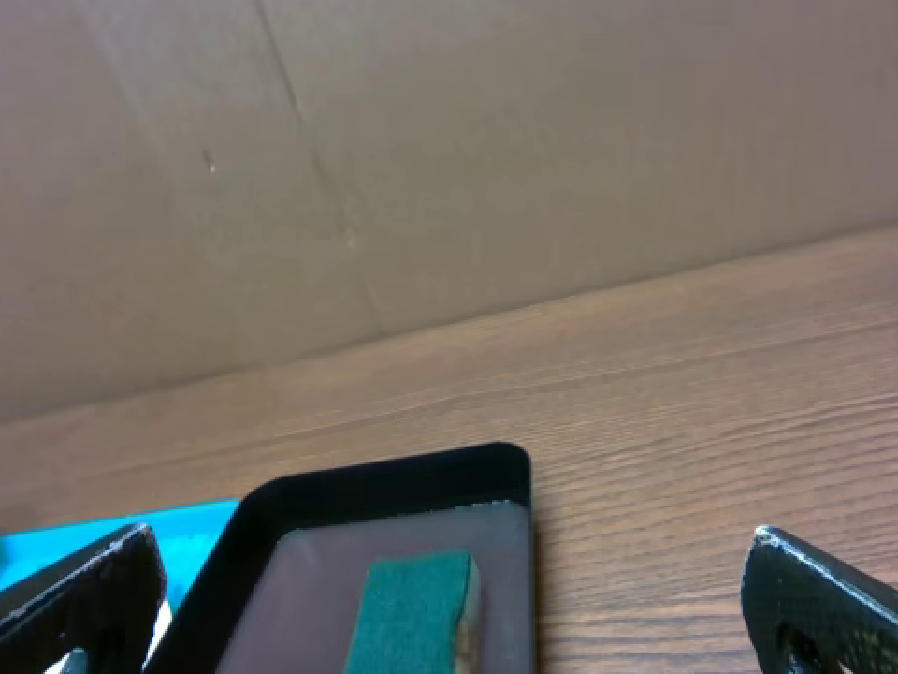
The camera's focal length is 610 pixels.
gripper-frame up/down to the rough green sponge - 163 millimetres down
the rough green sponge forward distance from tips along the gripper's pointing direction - 117 millimetres
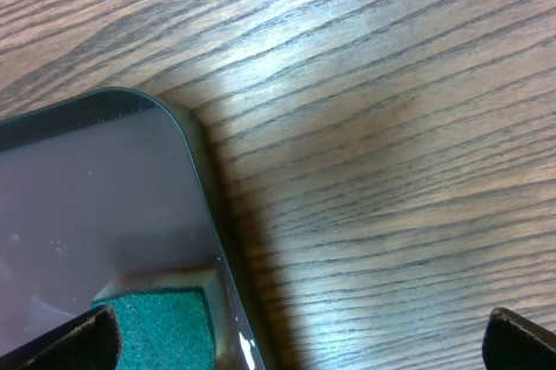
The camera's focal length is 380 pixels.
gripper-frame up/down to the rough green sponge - 78 millimetres down
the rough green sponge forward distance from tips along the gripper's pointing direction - 55 millimetres
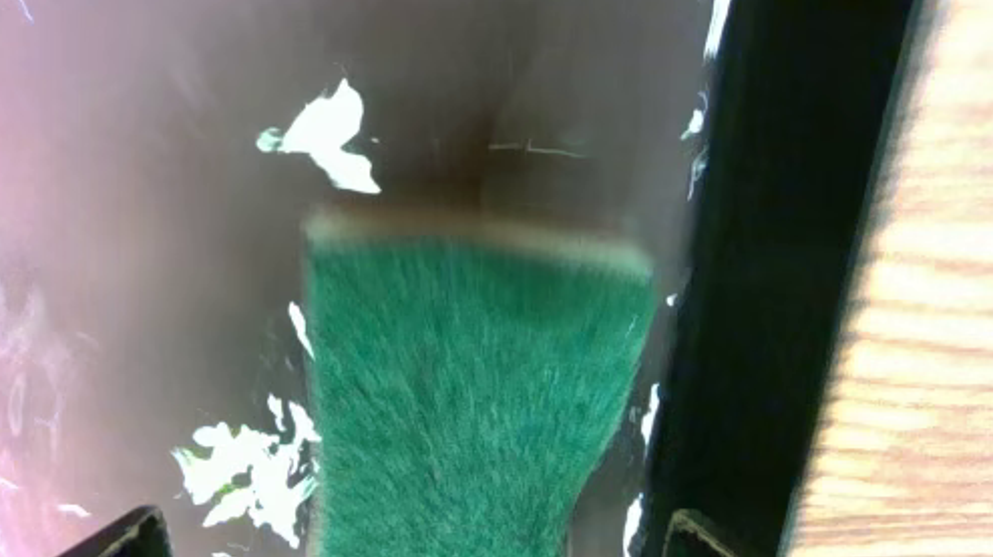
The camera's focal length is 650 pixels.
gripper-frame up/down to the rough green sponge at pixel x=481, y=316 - 27 millimetres up
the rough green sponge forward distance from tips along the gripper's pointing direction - 20 millimetres
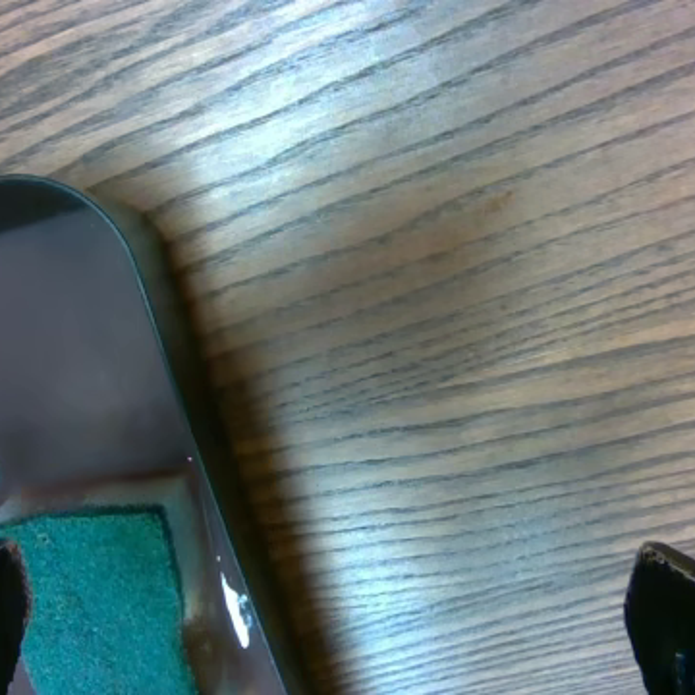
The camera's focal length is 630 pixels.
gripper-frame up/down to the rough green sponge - 78 millimetres down
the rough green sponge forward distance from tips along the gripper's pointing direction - 51 millimetres
